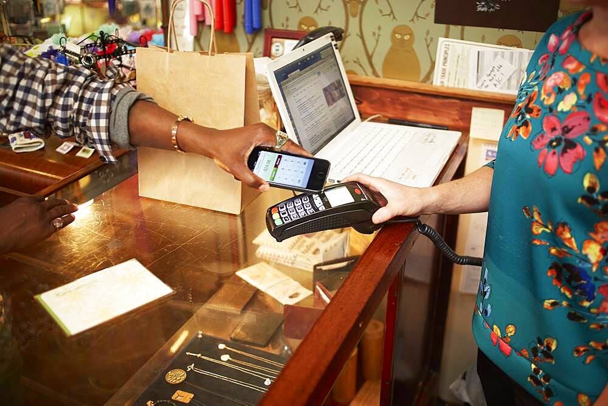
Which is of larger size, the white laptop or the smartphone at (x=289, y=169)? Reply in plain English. The white laptop.
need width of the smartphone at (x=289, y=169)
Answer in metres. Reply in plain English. 0.05 m
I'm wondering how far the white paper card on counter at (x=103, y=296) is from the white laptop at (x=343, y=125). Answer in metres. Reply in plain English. It's about 0.65 m.
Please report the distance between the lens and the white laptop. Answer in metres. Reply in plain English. I'd say 1.62 m.
